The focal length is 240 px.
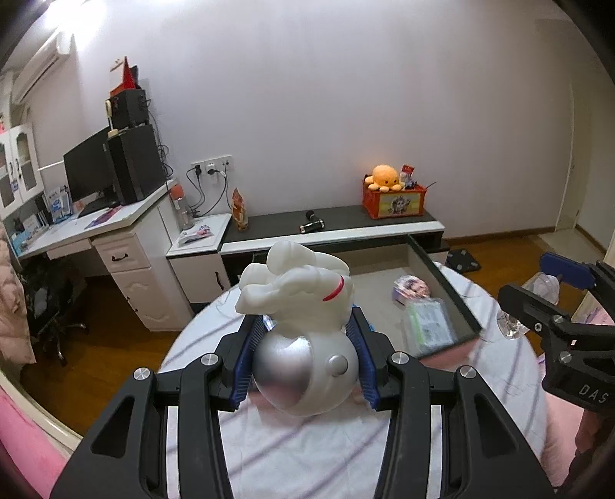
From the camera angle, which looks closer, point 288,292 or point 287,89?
point 288,292

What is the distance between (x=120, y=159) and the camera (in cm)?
80.4

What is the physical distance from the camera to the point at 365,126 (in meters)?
1.141

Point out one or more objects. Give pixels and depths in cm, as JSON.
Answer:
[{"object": "white striped cloth", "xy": [308, 441], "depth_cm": 18.9}]

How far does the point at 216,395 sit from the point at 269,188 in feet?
4.333

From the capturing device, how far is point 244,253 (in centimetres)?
109.3

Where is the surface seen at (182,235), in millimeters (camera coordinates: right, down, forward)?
(-647, -96, 1176)

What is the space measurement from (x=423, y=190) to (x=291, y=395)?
1.313m

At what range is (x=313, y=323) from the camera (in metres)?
0.090

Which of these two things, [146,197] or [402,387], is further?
[146,197]

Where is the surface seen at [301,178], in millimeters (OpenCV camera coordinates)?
(-3, -419, 1289)

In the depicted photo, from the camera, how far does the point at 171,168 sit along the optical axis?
117.6cm

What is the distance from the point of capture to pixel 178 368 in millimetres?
268

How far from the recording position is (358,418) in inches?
8.11

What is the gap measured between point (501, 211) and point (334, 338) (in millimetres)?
2245

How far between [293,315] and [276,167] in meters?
1.260

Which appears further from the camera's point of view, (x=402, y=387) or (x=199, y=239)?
(x=199, y=239)

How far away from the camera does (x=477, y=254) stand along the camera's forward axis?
4.864ft
